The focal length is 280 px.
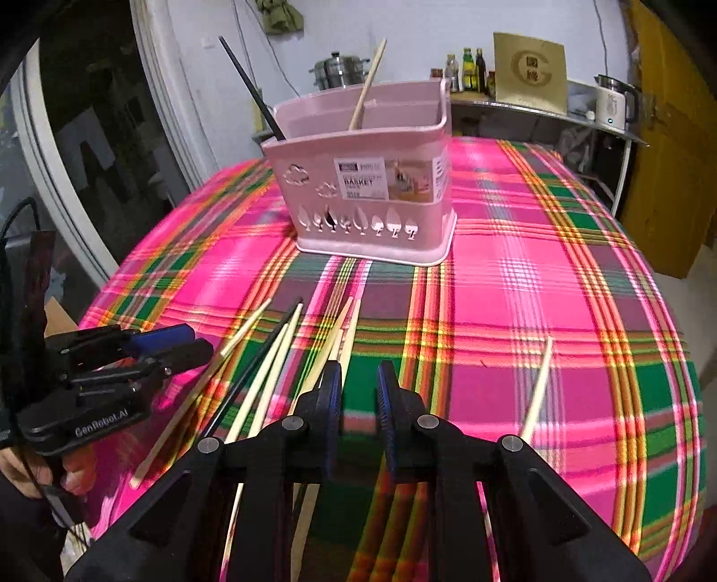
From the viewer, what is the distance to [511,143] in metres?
0.42

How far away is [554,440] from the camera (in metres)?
0.11

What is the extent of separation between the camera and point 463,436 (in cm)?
6.9

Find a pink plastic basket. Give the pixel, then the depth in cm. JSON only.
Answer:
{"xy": [368, 201], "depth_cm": 19.6}

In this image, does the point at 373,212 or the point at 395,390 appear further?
the point at 373,212

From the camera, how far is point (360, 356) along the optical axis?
0.558 ft

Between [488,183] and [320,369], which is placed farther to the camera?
[488,183]

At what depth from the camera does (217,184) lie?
0.52 m

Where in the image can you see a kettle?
(611, 103)

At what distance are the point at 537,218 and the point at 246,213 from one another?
36.8 cm

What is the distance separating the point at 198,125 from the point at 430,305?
1232 mm

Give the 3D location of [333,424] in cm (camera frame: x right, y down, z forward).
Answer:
(-0.7, 3.9, 8.0)

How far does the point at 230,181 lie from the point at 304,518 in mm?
586

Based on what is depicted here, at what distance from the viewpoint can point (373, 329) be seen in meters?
0.18

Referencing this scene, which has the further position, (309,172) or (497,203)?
(497,203)

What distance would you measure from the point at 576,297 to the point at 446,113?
0.542 feet

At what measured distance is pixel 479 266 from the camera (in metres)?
0.20

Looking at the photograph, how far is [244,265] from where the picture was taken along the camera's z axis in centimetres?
26.4

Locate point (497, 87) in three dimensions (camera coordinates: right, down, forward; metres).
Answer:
(0.530, -0.806, 0.705)

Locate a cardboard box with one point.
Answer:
[530, 72]
